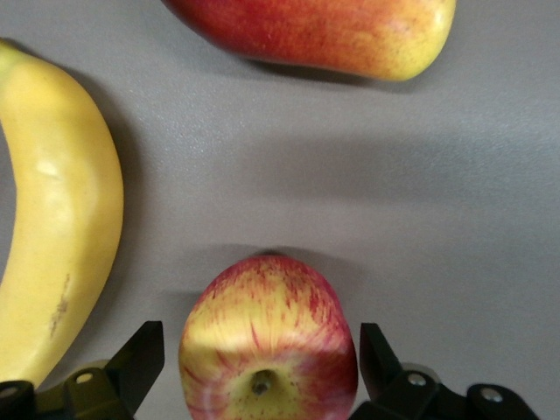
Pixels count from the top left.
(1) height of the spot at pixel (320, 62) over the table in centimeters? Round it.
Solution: 3
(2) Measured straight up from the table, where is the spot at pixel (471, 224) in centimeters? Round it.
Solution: 0
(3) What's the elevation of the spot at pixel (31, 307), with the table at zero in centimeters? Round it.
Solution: 4
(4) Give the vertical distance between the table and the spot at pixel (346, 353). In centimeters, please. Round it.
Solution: 6
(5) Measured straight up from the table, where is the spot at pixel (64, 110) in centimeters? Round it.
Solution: 3
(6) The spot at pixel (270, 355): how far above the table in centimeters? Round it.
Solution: 6
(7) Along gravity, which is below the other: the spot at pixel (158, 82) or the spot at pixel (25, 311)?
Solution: spot at pixel (158, 82)
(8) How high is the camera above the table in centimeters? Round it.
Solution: 17
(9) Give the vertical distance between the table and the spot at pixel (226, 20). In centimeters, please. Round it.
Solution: 4
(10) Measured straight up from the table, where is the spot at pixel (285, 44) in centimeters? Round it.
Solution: 4
